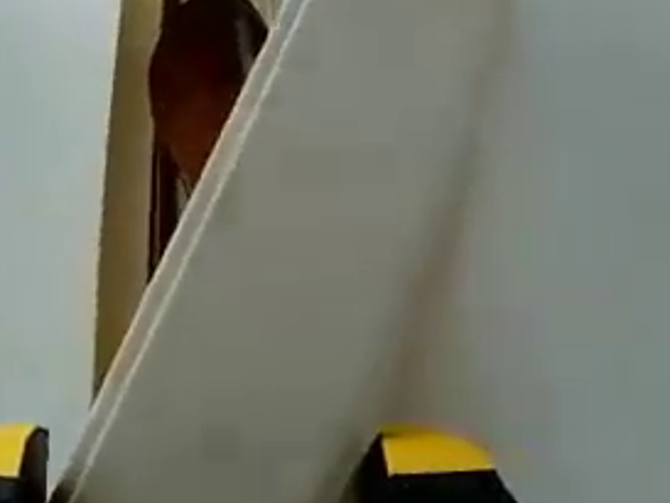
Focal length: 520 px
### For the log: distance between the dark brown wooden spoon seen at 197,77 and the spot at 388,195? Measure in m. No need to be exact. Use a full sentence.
The straight-line distance between the dark brown wooden spoon seen at 197,77 and the spot at 388,195 is 0.07 meters.

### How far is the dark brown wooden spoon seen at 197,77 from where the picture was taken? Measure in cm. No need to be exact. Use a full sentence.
The distance from the camera to the dark brown wooden spoon seen at 197,77 is 15 centimeters.

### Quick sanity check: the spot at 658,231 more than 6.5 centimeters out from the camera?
yes

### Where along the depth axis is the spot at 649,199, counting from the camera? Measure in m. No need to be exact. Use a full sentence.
Along the camera's viewing axis, the spot at 649,199 is 0.16 meters out.

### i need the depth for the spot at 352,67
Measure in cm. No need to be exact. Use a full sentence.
In this image, the depth of the spot at 352,67 is roughly 12 centimeters.

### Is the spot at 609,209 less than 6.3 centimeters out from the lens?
no

